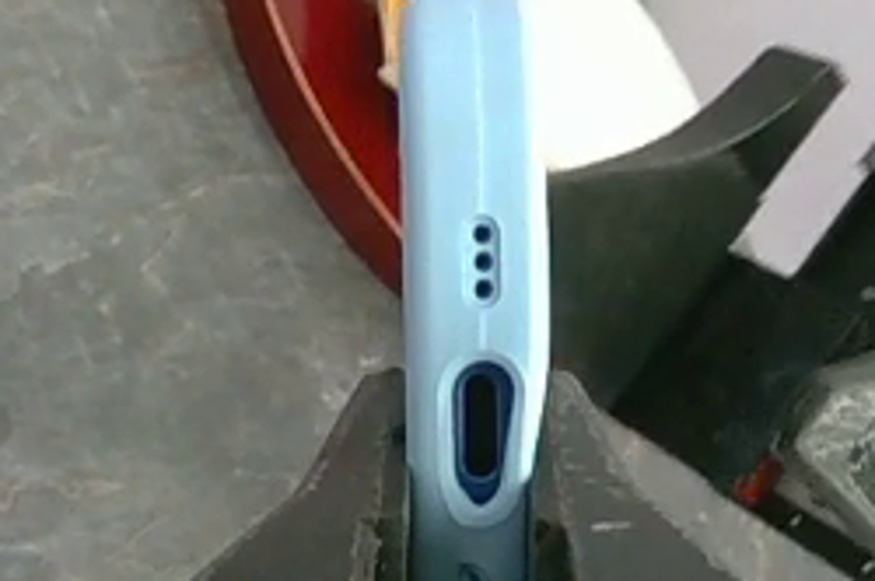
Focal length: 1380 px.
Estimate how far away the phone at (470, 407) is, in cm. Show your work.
Real span: about 1.2 cm
Edges: (407, 408), (543, 407)
Apparent span = sqrt((543 - 407)^2 + (408 - 407)^2) = 136 px
Depth = focal length * real span / apparent span = 1380 * 1.2 / 136 = 12.2 cm
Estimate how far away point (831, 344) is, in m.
0.299
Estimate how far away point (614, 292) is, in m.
0.302
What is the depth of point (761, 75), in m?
0.334
